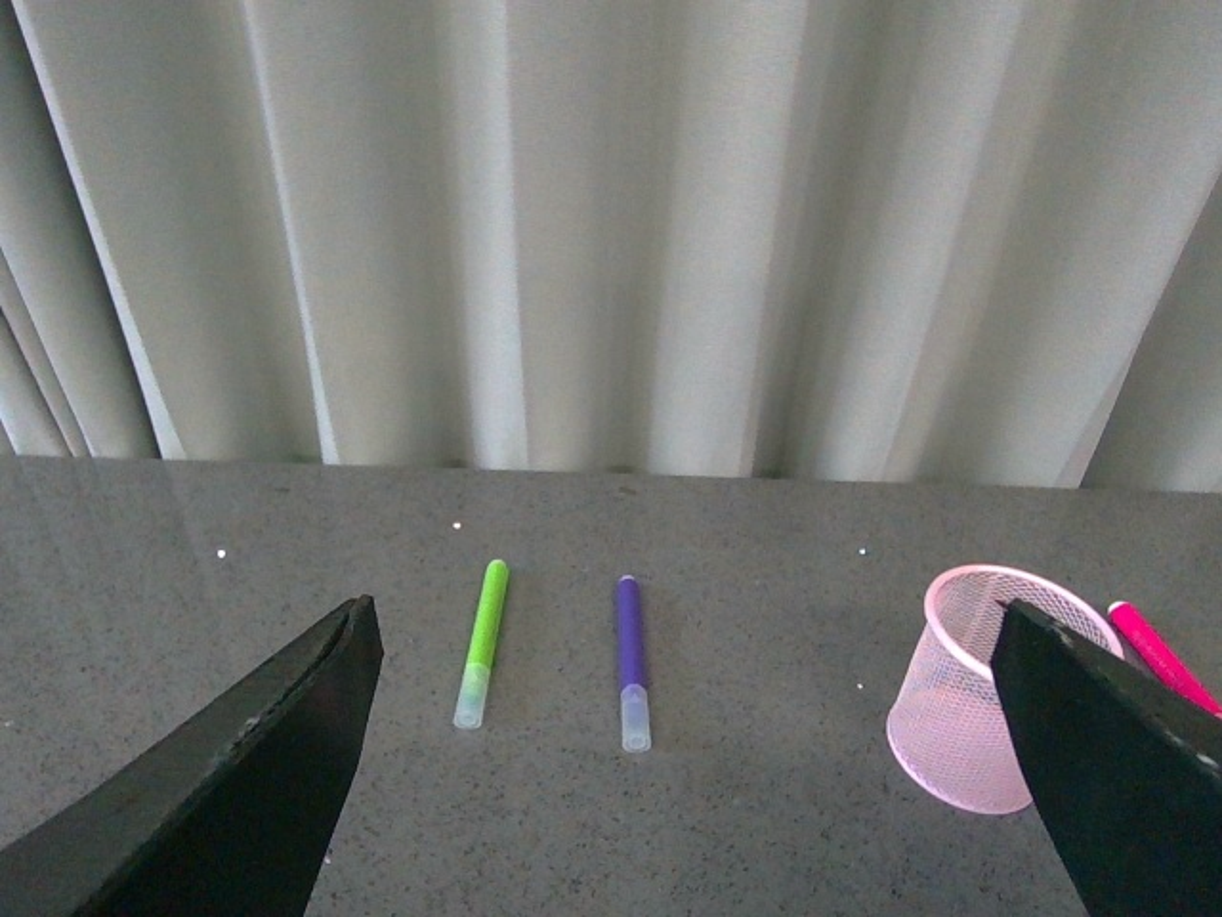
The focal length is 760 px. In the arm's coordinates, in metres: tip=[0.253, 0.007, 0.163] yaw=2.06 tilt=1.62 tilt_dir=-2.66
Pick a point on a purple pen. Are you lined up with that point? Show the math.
Purple pen: at (634, 698)
Where the gripper would land if lowered vertically: below the picture
Gap right in the picture ≈ 0.013 m
Gap up in the picture ≈ 0.242 m
Picture right, in the arm's axes = (cos(yaw), sin(yaw)) = (cos(2.06), sin(2.06)) = (-0.470, 0.883)
Picture up, in the arm's axes = (-sin(yaw), cos(yaw)) = (-0.883, -0.470)
Move = gap right × picture right + gap up × picture up = 0.013 × (-0.470, 0.883) + 0.242 × (-0.883, -0.470) = (-0.220, -0.102) m
Goal = tip + move = (0.253, 0.007) + (-0.220, -0.102) = (0.033, -0.095) m
Distance to move = √((-0.220)² + (-0.102)²) = 0.242 m
Lined up (within 0.02 m)? 0.242 ≥ 0.02, so no
